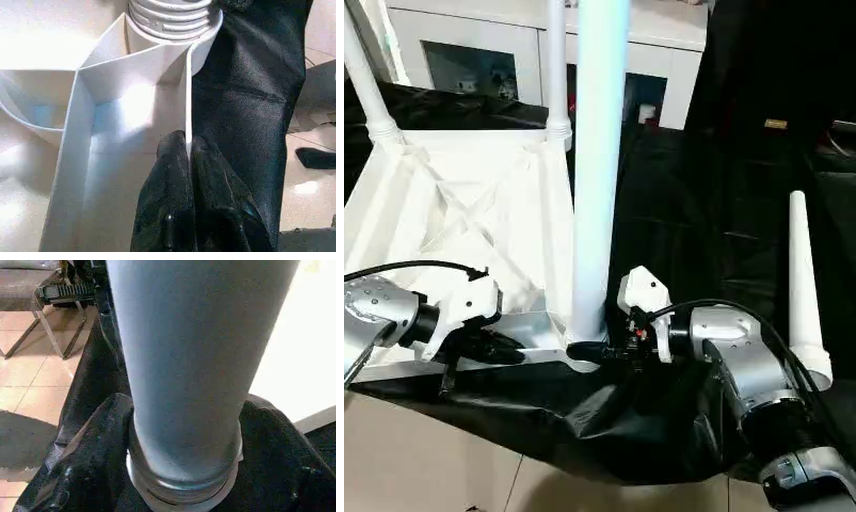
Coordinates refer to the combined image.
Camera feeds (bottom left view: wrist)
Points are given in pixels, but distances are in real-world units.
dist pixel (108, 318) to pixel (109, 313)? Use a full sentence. Measured point to point, pixel (108, 318) and pixel (109, 313) are 0.5 cm apart.
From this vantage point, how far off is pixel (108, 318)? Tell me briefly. The distance between the lens and pixel (108, 318) is 20.2 cm.
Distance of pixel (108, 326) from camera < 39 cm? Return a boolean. true
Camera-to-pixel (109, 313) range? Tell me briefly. Looking through the camera, pixel (109, 313) is about 20.2 cm away.
